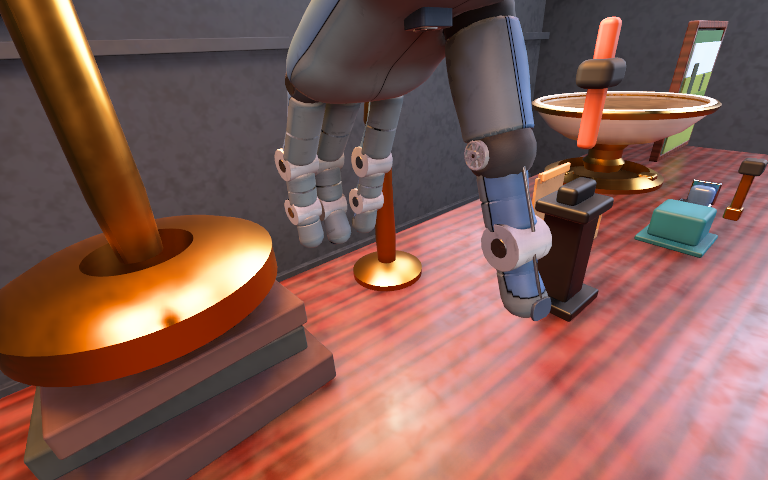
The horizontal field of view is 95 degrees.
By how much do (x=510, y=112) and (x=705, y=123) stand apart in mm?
3078

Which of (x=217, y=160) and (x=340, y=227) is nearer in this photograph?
(x=340, y=227)

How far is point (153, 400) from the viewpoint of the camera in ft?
1.173

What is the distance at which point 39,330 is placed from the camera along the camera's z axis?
11.66 inches

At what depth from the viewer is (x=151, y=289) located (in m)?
0.330

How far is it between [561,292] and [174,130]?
1.641m

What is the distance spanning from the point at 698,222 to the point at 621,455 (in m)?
0.558

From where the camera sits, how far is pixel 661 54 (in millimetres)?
2413

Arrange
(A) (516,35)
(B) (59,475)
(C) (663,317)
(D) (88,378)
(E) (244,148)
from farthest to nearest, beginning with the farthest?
(E) (244,148)
(C) (663,317)
(B) (59,475)
(D) (88,378)
(A) (516,35)

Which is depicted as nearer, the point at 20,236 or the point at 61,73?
the point at 61,73

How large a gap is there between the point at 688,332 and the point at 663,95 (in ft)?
3.169

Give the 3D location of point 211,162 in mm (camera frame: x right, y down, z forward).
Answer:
(-817, -367, 1680)

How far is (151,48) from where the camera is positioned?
1.342m

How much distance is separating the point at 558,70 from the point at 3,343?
11.554 ft

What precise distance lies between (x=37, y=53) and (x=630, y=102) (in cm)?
138.1

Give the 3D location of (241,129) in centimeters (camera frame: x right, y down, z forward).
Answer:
(-68.9, -53.5, 171.7)

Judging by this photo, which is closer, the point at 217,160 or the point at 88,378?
the point at 88,378

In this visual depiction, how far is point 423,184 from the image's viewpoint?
2.649m

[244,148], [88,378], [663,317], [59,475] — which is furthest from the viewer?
[244,148]

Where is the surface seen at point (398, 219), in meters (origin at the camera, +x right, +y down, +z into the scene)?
(0.106, -0.150, 2.603)

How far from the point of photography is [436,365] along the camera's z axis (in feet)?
1.649

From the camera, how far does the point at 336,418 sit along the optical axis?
17.19 inches

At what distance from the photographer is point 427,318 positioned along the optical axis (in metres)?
0.593
